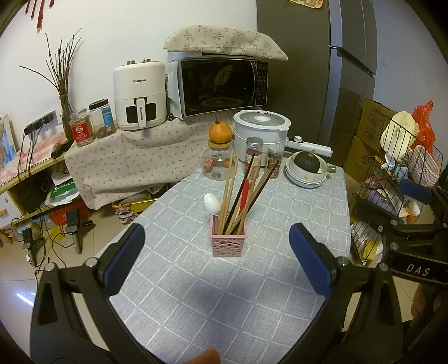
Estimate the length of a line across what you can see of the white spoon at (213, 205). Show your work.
Actual size ≈ 4.9 cm
Opposite edges: (204, 195), (219, 212)
Size in pixels = √((219 - 204)² + (212 - 195)²) = 23 px
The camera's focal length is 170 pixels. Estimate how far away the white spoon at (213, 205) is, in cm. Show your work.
Depth = focal length × actual size / size in pixels = 170 × 4.9 / 23 = 36.2 cm
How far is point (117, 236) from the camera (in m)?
0.420
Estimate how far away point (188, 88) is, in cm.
60.7
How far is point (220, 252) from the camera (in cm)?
37.1
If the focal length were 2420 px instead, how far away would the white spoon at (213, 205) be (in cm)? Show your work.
Depth = focal length × actual size / size in pixels = 2420 × 4.9 / 23 = 515.6 cm
